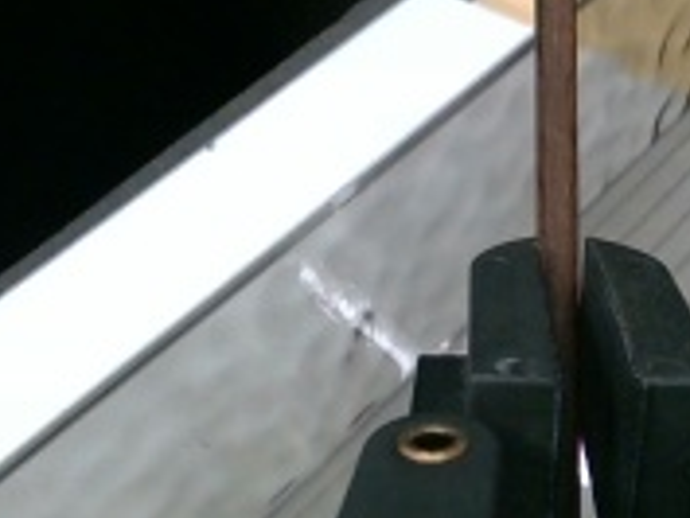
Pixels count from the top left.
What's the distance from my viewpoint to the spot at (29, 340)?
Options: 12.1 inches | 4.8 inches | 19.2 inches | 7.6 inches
12.1 inches

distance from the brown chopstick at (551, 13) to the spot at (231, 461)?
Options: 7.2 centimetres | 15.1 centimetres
15.1 centimetres

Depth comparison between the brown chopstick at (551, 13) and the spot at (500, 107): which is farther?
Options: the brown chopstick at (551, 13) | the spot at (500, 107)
the spot at (500, 107)

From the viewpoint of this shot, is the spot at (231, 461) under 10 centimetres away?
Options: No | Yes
No

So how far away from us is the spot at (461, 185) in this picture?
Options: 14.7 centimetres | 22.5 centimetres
22.5 centimetres

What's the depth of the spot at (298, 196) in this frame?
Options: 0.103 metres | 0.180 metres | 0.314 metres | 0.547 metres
0.314 metres

